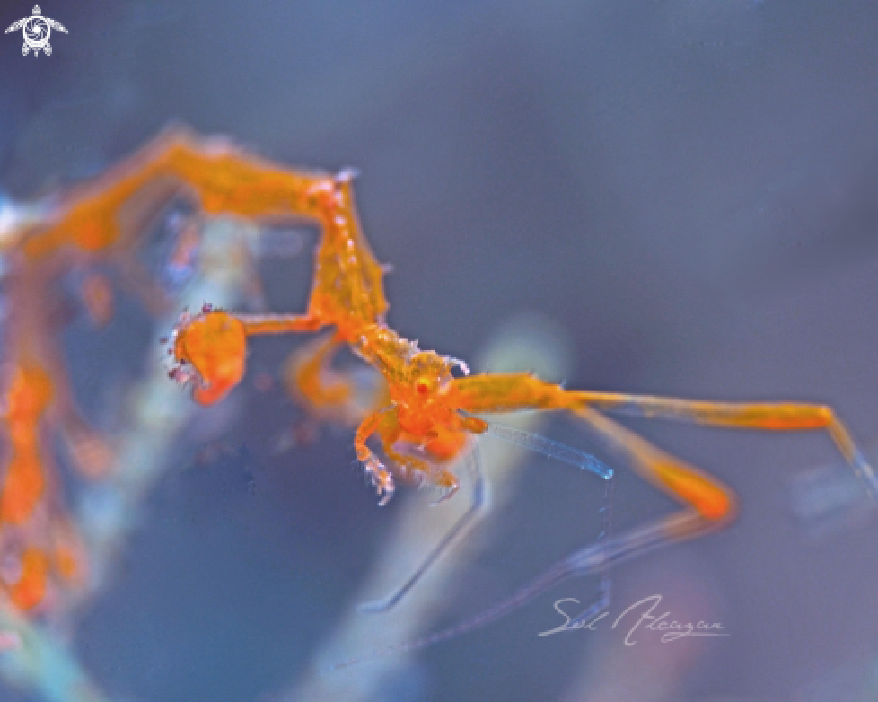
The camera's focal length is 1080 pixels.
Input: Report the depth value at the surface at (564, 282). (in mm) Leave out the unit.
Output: 22
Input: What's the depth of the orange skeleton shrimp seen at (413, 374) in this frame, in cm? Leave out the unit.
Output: 1.8
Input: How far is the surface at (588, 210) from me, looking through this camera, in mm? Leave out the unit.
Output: 22
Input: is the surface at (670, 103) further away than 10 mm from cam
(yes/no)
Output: Yes
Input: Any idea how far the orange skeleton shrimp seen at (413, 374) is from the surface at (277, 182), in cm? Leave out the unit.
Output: 0.5
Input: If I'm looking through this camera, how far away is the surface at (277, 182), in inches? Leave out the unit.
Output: 0.8
